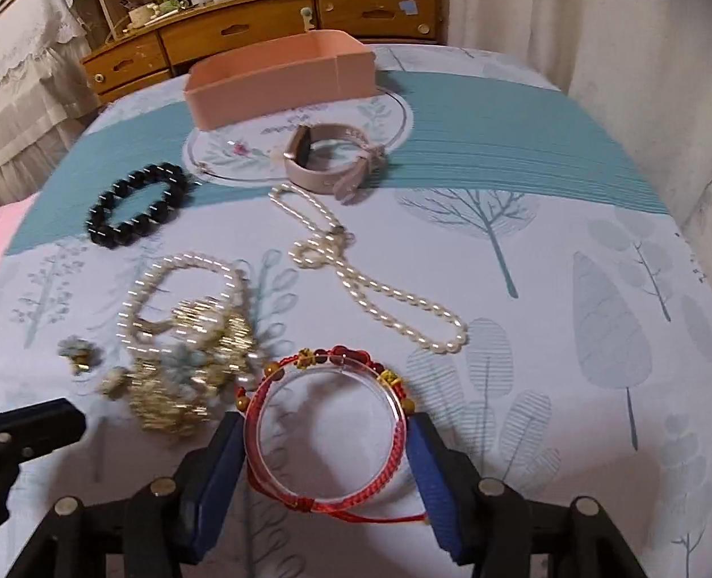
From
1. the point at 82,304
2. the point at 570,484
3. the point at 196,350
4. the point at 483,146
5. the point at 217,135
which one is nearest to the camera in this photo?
the point at 570,484

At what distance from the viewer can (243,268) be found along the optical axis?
0.184m

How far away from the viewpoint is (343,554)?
0.104m

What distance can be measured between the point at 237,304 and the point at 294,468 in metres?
0.086

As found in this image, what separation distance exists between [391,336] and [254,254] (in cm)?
9.0

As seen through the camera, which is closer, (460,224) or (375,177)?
(460,224)

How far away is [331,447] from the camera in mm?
129

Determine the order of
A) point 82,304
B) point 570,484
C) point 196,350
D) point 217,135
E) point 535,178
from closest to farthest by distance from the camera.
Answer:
1. point 570,484
2. point 196,350
3. point 82,304
4. point 535,178
5. point 217,135

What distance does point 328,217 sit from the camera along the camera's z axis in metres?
0.199

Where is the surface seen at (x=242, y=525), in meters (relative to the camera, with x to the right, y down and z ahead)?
(-0.044, 0.094, 0.110)

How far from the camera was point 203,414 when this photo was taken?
0.443 feet

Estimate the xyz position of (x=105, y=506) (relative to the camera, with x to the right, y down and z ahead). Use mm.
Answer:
(-61, 51, 55)

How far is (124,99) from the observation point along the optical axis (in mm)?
416

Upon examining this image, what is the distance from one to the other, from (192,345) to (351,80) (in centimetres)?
27.0

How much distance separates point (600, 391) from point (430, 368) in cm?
9.1

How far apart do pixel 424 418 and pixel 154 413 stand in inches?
4.77

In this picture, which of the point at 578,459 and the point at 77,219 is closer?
the point at 578,459

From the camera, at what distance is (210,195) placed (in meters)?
0.225

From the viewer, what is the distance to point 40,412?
0.321 ft

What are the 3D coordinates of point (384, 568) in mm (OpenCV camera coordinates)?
(14, 104, 100)

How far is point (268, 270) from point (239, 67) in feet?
1.036

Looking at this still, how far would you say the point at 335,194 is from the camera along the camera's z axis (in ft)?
0.676
